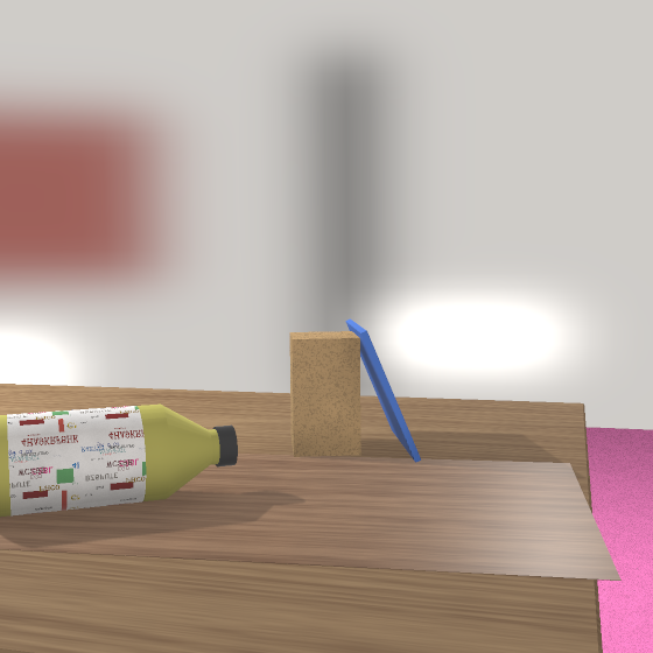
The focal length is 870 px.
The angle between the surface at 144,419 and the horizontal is 33 degrees.
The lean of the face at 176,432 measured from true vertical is 31 degrees.
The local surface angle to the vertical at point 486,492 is 90 degrees.
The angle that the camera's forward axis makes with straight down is 85 degrees.
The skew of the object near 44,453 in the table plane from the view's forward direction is 70 degrees.
